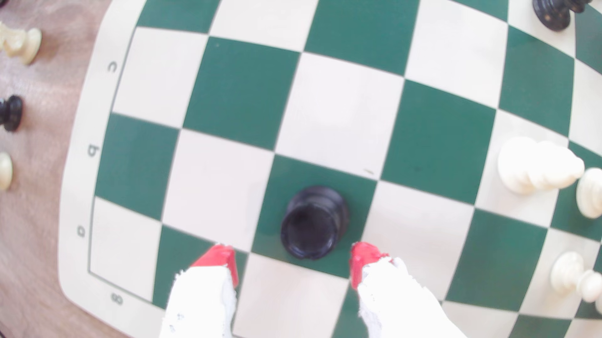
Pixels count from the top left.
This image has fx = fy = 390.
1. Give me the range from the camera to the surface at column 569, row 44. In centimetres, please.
12.0
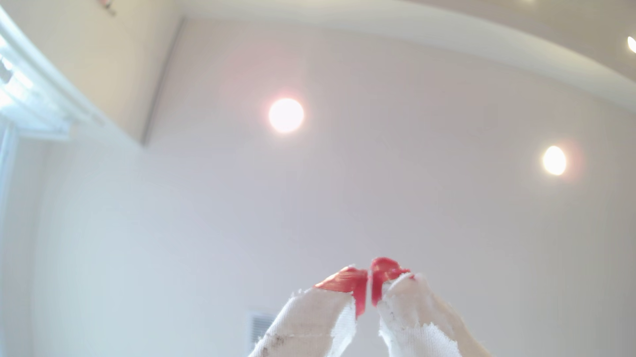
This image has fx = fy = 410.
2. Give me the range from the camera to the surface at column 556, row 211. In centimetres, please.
95.4
